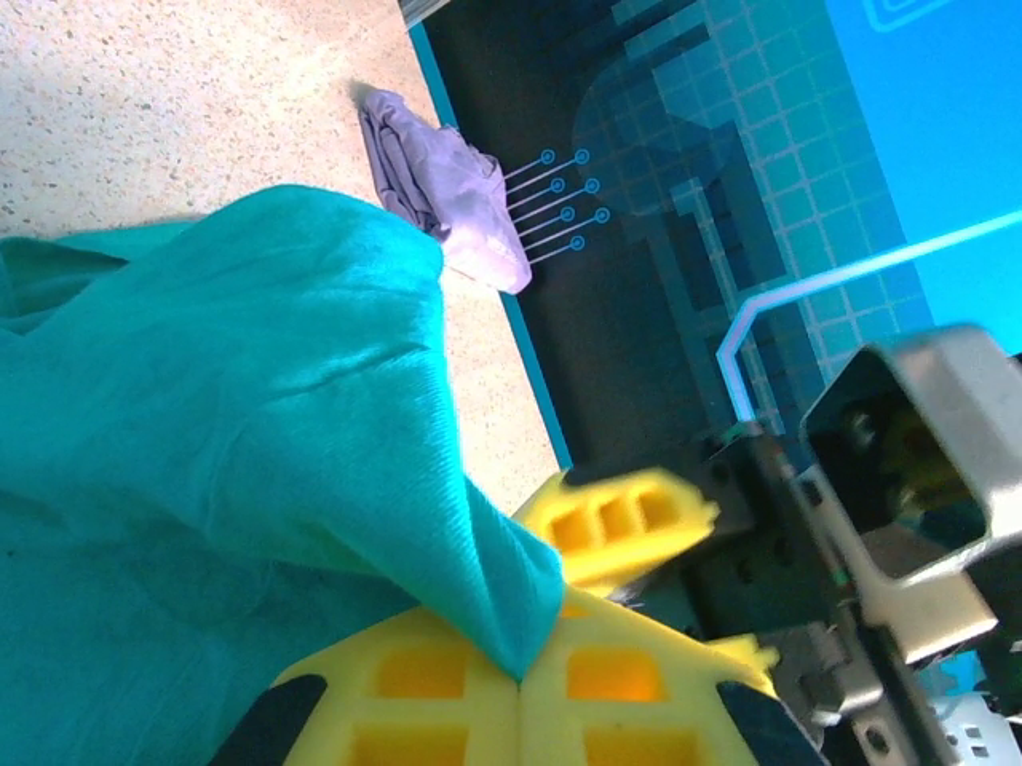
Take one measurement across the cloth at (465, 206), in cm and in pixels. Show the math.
True size ≈ 24.5 cm
Endpoints: (361, 112), (527, 262)
Size in the image = sqrt((527 - 361)^2 + (262 - 112)^2) = 224 px
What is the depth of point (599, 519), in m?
0.158
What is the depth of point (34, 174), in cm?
29.9
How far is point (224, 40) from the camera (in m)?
0.443
